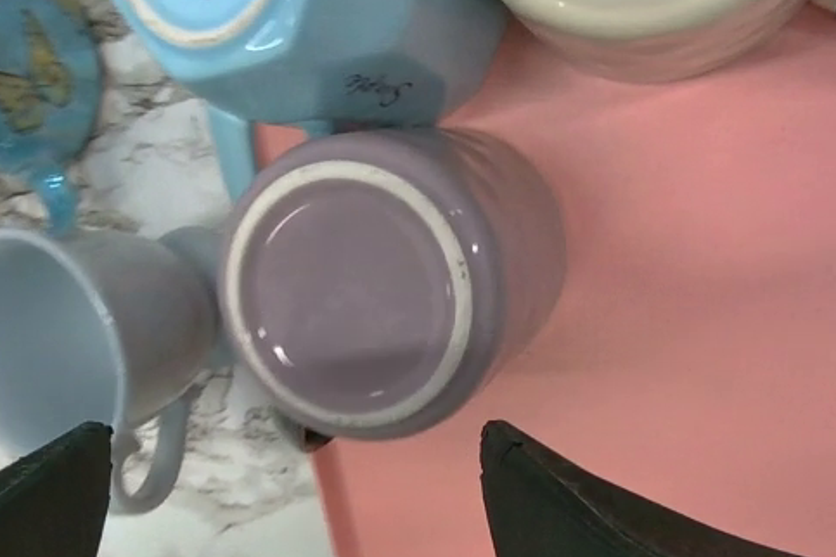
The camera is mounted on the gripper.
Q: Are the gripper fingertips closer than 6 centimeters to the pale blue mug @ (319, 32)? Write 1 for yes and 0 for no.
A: 0
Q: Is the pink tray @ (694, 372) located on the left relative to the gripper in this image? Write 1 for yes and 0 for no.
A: 0
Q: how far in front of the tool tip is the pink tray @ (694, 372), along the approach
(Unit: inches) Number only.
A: 2.2
